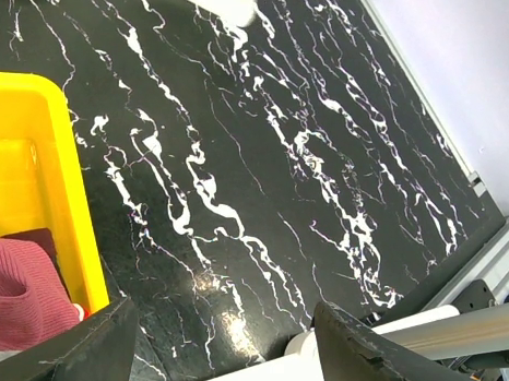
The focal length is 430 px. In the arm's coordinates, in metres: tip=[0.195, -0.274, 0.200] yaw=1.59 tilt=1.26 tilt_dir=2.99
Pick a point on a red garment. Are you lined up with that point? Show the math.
Red garment: at (28, 308)
Where the gripper would land if lowered vertically: (108, 362)
Offset right in the image: about -0.062 m
Offset up in the image: about 0.002 m
Image right, in the arm's axes = (cos(yaw), sin(yaw)) = (cos(1.59), sin(1.59)) = (-0.019, 1.000)
Image up, in the arm's axes = (-sin(yaw), cos(yaw)) = (-1.000, -0.019)
Move = offset right * image right + offset up * image up = -0.062 * (-0.019, 1.000) + 0.002 * (-1.000, -0.019) = (-0.001, -0.062) m
New position = tip + move = (0.195, -0.274) + (-0.001, -0.062) = (0.194, -0.336) m
Distance to move = sqrt((-0.001)^2 + (-0.062)^2) = 0.062 m
Lined up (within 0.02 m)? 0.062 >= 0.02, so no
